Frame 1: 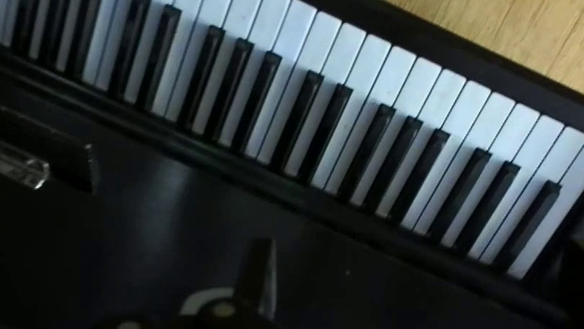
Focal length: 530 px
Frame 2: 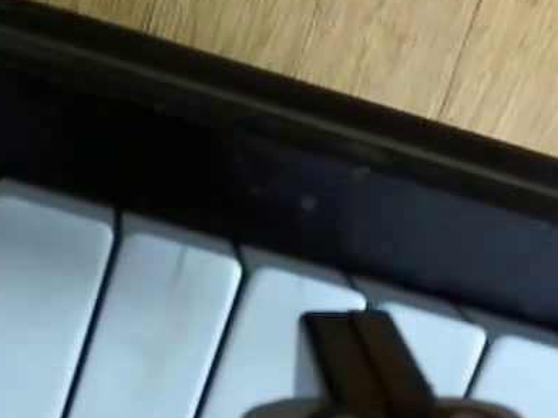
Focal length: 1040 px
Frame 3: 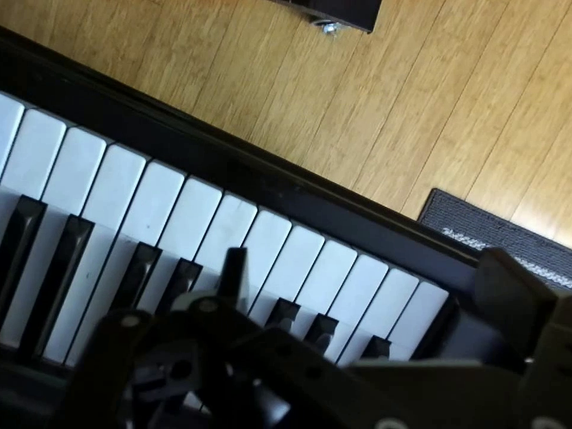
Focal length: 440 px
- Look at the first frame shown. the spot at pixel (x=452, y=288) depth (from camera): 0.460 m
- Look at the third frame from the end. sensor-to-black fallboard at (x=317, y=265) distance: 0.435 m
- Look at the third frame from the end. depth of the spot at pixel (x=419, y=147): 0.475 m
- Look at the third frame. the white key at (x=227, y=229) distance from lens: 0.267 m
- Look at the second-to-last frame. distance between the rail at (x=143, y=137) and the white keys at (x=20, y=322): 0.041 m
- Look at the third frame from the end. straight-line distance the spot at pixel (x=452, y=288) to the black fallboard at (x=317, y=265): 0.126 m
